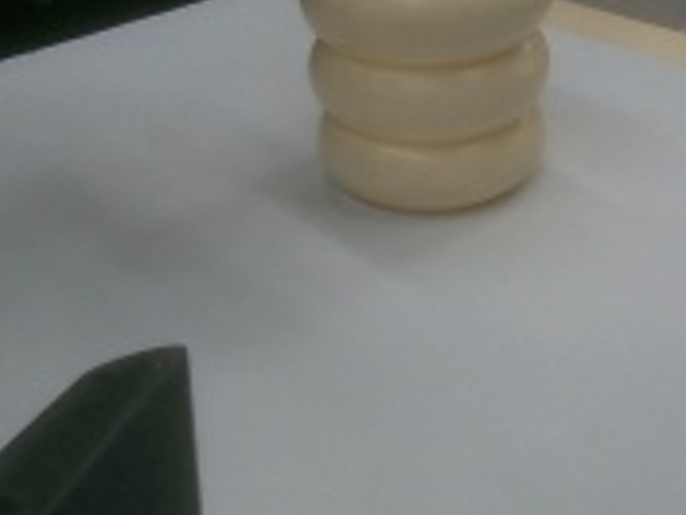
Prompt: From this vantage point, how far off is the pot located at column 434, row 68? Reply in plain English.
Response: The depth of the pot located at column 434, row 68 is 331mm.

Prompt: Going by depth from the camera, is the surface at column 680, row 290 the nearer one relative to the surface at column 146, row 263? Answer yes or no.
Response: yes

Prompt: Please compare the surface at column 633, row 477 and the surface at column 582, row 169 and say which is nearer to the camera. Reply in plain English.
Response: Measured from the camera, the closer of the surface at column 633, row 477 and the surface at column 582, row 169 is the surface at column 633, row 477.

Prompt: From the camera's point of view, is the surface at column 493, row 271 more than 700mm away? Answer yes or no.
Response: no

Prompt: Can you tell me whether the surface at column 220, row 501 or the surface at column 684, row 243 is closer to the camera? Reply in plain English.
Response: Comparing how far the surface at column 220, row 501 and the surface at column 684, row 243 are from the camera, the nearer is the surface at column 220, row 501.

